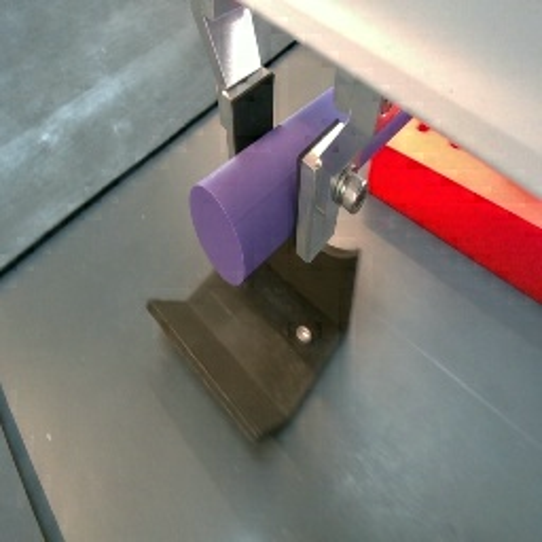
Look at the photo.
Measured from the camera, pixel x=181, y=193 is 14.6 inches away.
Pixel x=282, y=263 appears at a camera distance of 11.1 inches.
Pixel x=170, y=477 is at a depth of 9.0 inches.
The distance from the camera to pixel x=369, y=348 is 10.2 inches.
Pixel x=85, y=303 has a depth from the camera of 12.1 inches.
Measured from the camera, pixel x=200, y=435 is 9.4 inches away.
